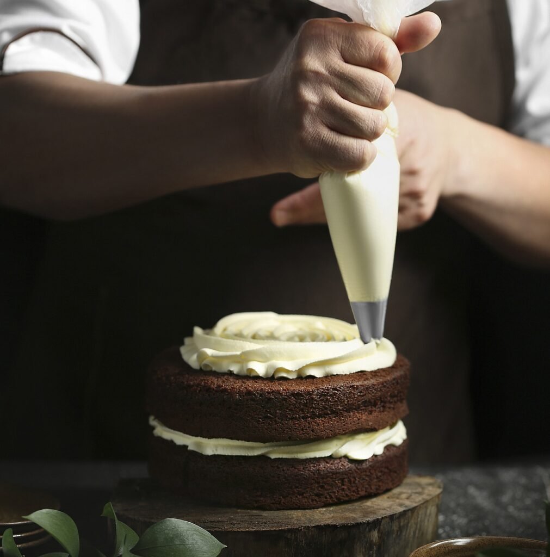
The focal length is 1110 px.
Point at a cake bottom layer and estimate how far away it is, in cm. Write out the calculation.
Location: (273, 477)
Endpoints: (151, 472), (403, 480)
Span in pixels = sqrt((403 - 151)^2 + (480 - 472)^2) = 252 px
True span: about 14.9 cm
Depth = focal length * true span / span in pixels = 1110 * 14.9 / 252 = 65.6 cm
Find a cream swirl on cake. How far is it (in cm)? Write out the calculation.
Location: (284, 346)
Endpoints: (184, 345), (394, 350)
Span in pixels = sqrt((394 - 184)^2 + (350 - 345)^2) = 210 px
True span: about 12.9 cm
Depth = focal length * true span / span in pixels = 1110 * 12.9 / 210 = 68.2 cm
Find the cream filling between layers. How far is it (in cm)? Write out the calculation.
Location: (291, 447)
Endpoints: (153, 432), (398, 445)
Span in pixels = sqrt((398 - 153)^2 + (445 - 432)^2) = 245 px
True span: about 14.7 cm
Depth = focal length * true span / span in pixels = 1110 * 14.7 / 245 = 66.6 cm
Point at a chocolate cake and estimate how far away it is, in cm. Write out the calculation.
Location: (276, 425)
Endpoints: (151, 418), (403, 432)
Span in pixels = sqrt((403 - 151)^2 + (432 - 418)^2) = 252 px
True span: about 14.9 cm
Depth = focal length * true span / span in pixels = 1110 * 14.9 / 252 = 65.6 cm
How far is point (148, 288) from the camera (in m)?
0.883
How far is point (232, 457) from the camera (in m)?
0.654
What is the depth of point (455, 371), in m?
0.953
